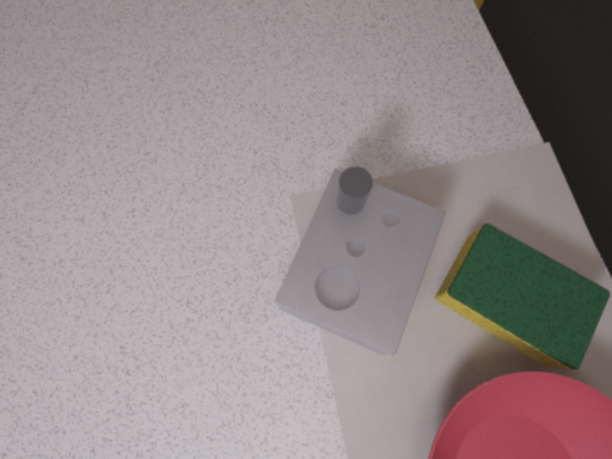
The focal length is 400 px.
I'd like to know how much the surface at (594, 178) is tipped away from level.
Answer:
90°
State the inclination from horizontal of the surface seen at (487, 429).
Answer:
0°
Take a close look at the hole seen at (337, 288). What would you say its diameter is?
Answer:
3.4 cm
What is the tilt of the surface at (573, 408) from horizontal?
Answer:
51°
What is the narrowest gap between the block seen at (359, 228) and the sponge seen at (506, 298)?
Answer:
2.8 cm
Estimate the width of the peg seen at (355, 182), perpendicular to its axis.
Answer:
2.5 cm
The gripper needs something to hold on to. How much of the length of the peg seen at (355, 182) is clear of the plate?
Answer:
3.7 cm
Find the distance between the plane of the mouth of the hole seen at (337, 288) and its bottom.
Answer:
0.9 cm
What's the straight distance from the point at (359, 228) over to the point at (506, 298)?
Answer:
13.3 cm
